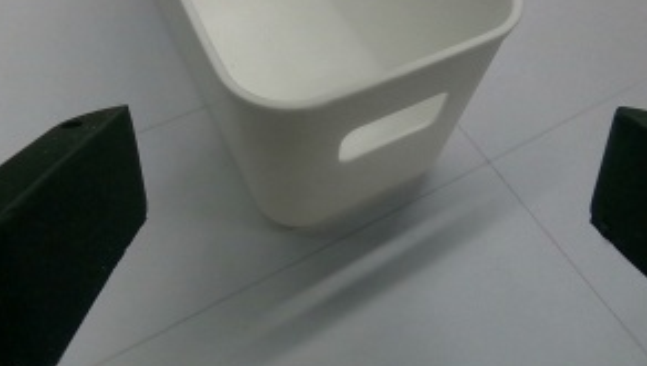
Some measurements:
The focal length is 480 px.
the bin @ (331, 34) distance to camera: 26.2 cm.
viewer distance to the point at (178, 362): 18.3 cm.
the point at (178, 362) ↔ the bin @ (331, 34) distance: 17.8 cm.
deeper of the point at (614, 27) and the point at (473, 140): The point at (614, 27).
